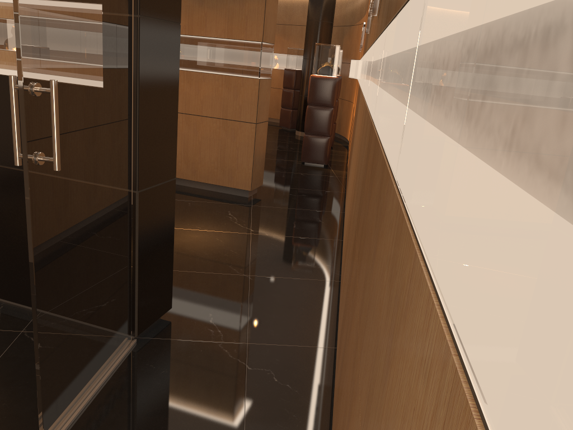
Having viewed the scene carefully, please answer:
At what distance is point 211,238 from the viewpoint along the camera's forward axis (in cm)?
471

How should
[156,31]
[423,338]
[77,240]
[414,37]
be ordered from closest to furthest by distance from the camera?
[423,338] → [414,37] → [77,240] → [156,31]

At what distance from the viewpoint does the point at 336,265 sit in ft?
14.4

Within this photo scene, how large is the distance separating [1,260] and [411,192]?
302 cm

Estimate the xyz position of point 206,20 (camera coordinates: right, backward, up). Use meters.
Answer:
(-0.93, -5.76, 2.25)

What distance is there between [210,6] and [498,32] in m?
5.83

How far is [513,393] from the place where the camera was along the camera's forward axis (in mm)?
298

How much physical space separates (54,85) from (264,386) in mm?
1801

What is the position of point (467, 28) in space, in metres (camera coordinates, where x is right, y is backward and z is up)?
(0.20, -0.56, 0.21)

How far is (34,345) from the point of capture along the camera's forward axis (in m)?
1.95

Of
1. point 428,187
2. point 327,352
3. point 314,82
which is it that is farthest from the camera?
point 314,82

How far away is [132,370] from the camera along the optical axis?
269 cm

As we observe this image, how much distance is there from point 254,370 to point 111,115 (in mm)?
1560

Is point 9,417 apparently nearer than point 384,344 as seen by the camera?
No

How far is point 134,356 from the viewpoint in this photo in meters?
2.81

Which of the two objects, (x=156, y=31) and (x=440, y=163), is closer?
(x=440, y=163)

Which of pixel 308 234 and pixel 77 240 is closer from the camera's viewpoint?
pixel 77 240

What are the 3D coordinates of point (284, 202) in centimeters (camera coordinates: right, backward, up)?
(-2, -618, 16)

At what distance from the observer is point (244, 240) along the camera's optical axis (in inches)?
187

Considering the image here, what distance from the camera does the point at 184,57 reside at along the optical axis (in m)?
5.97

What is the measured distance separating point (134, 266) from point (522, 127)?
2.66 meters

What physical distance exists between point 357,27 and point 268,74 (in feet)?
19.7

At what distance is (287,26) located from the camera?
13.2 metres
